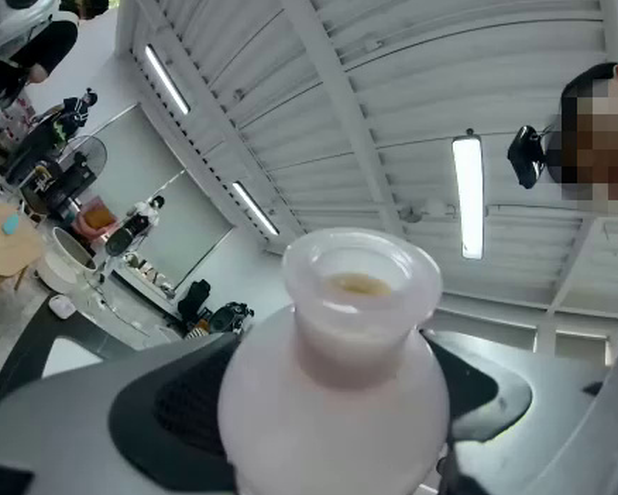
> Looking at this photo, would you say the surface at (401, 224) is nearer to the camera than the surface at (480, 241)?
no
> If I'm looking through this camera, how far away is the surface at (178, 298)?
roughly 4.13 metres
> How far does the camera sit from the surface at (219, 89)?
roughly 2.26 metres
